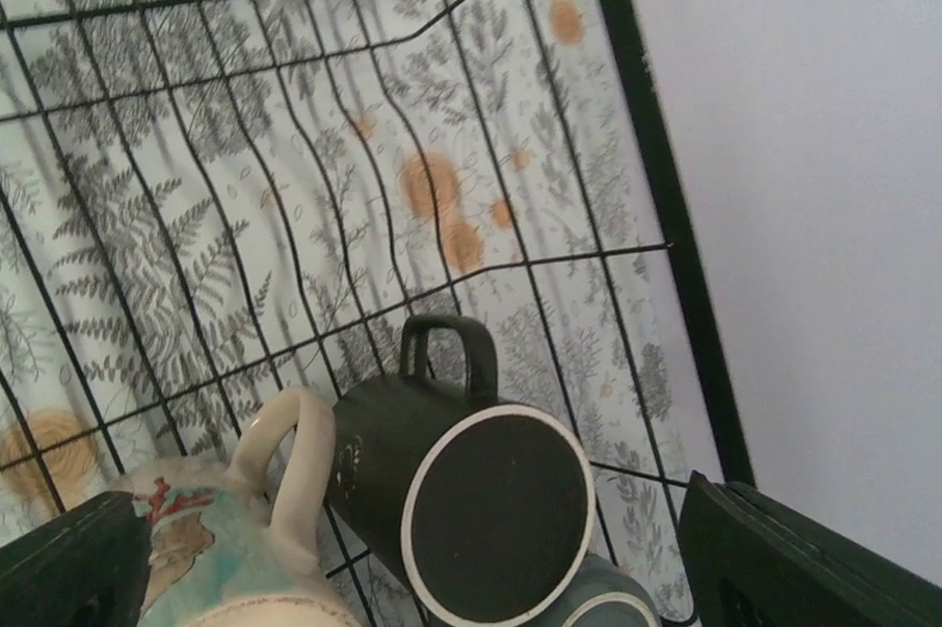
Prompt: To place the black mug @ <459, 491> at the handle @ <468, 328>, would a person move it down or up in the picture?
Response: up

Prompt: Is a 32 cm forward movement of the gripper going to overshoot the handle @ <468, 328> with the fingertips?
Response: yes

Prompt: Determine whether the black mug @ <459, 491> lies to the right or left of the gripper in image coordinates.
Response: right

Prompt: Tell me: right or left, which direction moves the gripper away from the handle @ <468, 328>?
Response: left

